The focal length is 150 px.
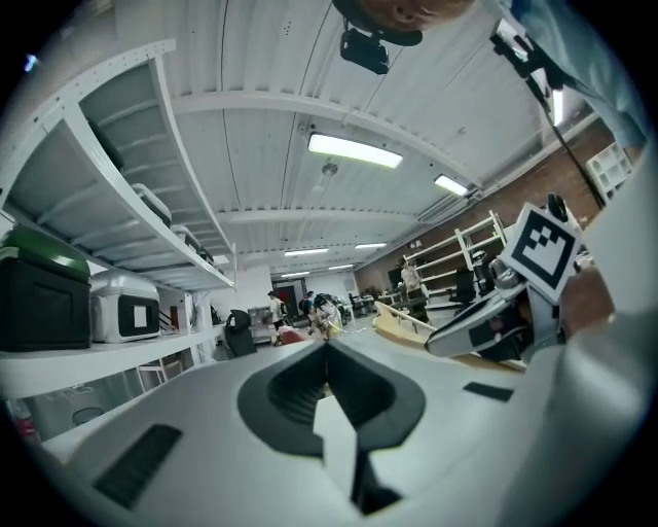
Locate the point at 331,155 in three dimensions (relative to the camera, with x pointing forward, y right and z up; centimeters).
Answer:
(185.6, 6.6, 144.4)

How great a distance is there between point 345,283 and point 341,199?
10.865ft

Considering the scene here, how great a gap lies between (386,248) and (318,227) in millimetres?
2693

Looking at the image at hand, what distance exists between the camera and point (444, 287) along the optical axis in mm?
3807

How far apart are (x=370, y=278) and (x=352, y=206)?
10.101 feet

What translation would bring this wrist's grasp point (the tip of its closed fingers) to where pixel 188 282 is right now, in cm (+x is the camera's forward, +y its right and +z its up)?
(96.2, -119.5, -11.8)

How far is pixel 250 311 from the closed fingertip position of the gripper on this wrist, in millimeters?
5305

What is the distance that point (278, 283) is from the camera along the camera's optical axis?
5059 mm

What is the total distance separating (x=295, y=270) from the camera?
4929 mm

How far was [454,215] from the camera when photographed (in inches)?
139.38

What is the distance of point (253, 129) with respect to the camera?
4.079 ft

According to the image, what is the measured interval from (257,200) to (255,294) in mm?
3318

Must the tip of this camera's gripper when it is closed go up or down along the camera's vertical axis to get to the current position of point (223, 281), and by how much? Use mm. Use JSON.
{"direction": "down", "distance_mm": 115}

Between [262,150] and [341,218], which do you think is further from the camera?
[341,218]

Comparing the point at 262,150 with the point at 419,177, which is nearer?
the point at 262,150

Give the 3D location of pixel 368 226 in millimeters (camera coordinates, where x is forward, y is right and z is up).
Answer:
(4273, 1192, 1018)

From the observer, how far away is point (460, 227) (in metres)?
3.422

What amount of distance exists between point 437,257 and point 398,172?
3.020 m

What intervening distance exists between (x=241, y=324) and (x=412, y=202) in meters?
4.136

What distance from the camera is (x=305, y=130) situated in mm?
1418

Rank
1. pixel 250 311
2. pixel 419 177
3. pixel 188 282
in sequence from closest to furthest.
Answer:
pixel 188 282, pixel 419 177, pixel 250 311

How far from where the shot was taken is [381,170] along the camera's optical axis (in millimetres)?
2261

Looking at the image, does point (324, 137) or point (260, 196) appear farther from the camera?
point (260, 196)

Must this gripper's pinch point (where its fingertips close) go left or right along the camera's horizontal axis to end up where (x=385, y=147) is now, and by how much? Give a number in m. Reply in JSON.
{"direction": "right", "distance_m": 0.809}

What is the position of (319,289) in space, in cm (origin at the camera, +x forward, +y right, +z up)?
(517.9, -25.2, -91.7)

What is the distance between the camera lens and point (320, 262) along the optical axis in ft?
16.637

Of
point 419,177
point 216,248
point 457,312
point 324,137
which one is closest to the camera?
point 324,137
